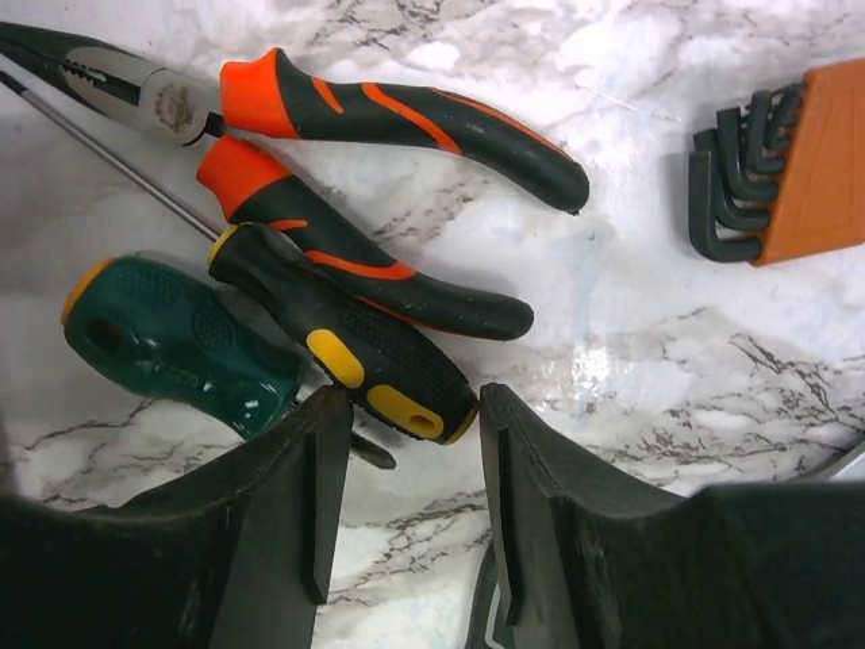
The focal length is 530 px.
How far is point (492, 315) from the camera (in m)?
0.14
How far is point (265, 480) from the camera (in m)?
0.08
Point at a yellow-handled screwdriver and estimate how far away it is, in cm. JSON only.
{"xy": [392, 371], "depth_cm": 13.5}
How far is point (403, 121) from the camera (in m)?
0.13
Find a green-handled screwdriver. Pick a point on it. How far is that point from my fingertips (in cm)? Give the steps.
Where the fingertips would meet: pixel (414, 397), depth: about 14.9 cm
Green-handled screwdriver: pixel (145, 323), depth: about 12.8 cm
Ahead = object depth - fingertip depth = 12.8 - 14.9 = -2.1 cm
Right of the fingertips: about -6.5 cm
Down from the fingertips: about -2.1 cm
Total distance = sqrt(ahead^2 + right^2 + down^2) = sqrt((-2.1)^2 + (-6.5)^2 + (-2.1)^2) = 7.1 cm
